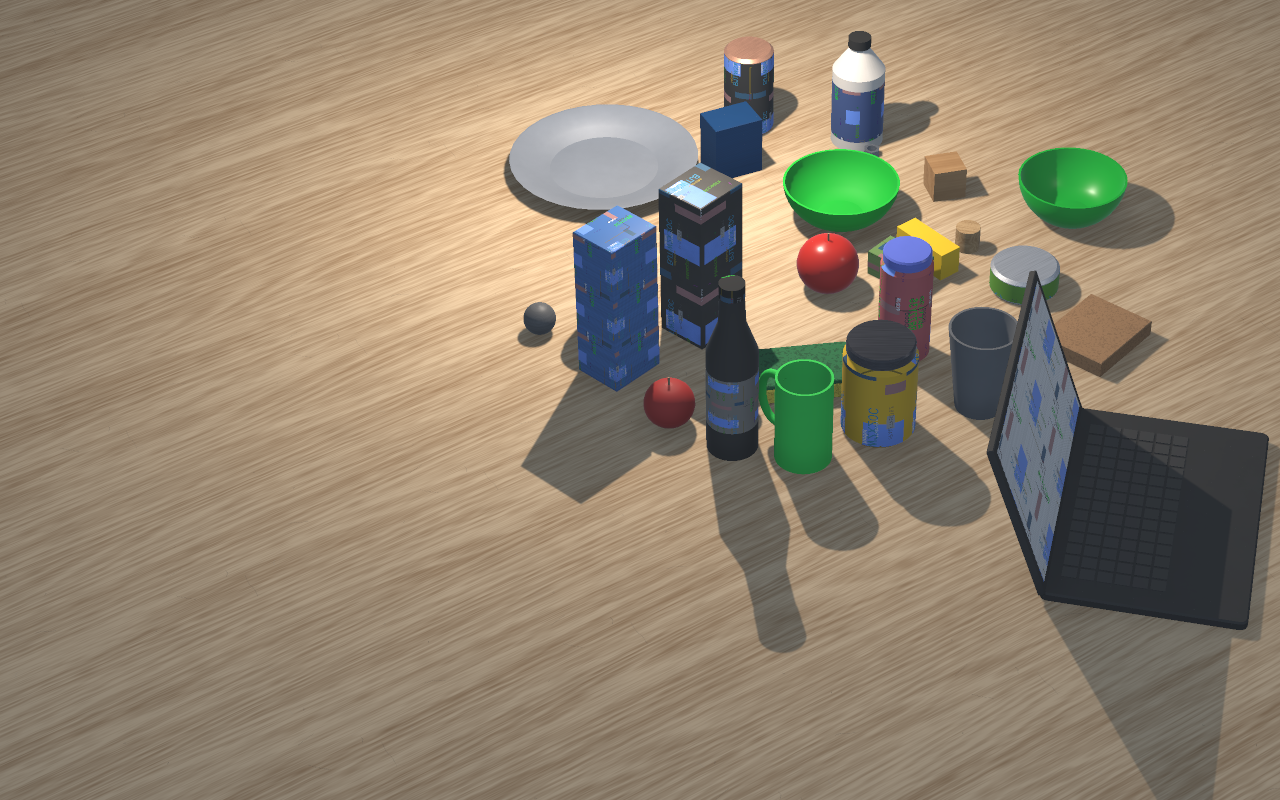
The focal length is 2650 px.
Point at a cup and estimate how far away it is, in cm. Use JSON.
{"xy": [979, 359], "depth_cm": 301.0}
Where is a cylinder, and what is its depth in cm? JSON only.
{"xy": [968, 236], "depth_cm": 331.6}
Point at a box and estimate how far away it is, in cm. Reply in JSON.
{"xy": [1100, 334], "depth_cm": 316.5}
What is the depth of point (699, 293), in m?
3.14
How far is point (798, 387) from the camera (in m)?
3.01
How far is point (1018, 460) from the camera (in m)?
2.81
